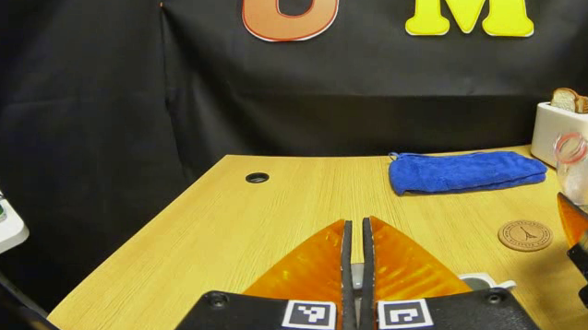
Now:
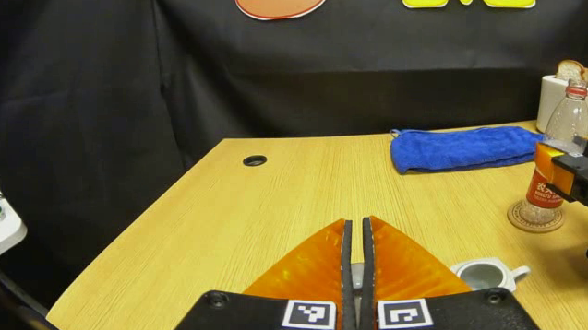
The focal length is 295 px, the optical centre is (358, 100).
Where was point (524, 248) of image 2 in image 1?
[513, 265]
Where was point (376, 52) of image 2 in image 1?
[377, 76]
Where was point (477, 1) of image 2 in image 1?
[477, 29]
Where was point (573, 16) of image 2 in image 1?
[570, 44]
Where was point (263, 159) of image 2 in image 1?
[265, 177]
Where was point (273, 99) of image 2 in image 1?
[276, 118]
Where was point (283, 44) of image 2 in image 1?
[289, 66]
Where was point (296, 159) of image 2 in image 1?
[297, 177]
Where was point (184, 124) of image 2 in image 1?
[187, 139]
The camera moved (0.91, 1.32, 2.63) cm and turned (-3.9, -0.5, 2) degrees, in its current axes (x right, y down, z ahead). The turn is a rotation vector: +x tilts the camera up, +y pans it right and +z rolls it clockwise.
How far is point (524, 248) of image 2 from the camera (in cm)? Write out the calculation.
In image 1: (513, 265)
Lens distortion: too large to triangulate
Depth ≈ 28.0 cm
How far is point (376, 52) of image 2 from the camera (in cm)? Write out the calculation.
In image 1: (377, 76)
Lens distortion: too large to triangulate
Depth ≈ 67.7 cm
